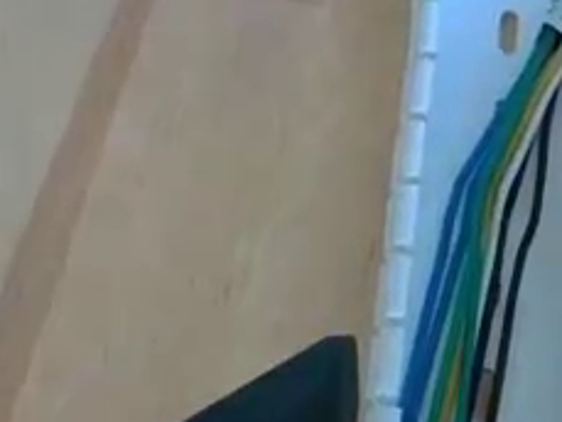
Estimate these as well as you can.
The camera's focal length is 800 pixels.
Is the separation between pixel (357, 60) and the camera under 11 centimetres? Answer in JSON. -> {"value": false}
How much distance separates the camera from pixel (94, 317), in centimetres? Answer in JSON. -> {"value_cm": 20.3}
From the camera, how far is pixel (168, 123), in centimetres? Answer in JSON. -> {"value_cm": 21.8}
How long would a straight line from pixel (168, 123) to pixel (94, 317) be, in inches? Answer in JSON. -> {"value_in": 2.1}
